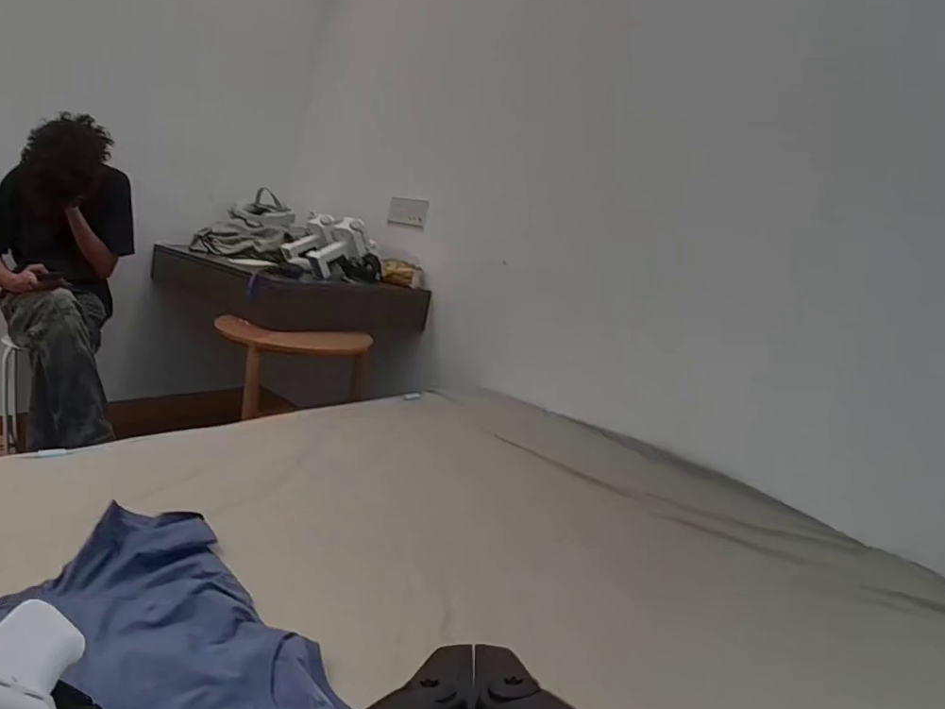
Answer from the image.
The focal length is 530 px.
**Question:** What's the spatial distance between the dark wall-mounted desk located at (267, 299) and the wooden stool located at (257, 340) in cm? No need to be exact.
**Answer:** 16

